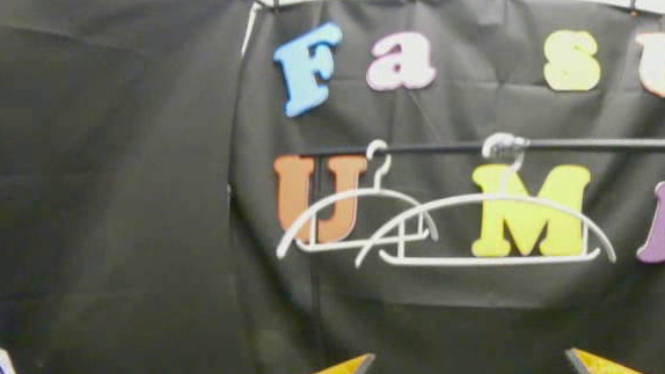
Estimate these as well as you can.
which of the spot at (648, 126) and the spot at (204, 6) does the camera see from farther away
the spot at (204, 6)
which of the spot at (606, 315) and the spot at (490, 38) does the camera see from farther away
the spot at (490, 38)
which of the spot at (569, 114) and the spot at (210, 273) does the camera see from farther away
the spot at (210, 273)
From this vantage point, how far off is the spot at (488, 110)?
96.1 cm
Compute the norm of the vector from the spot at (210, 273) to the spot at (569, 114).
115.3 cm
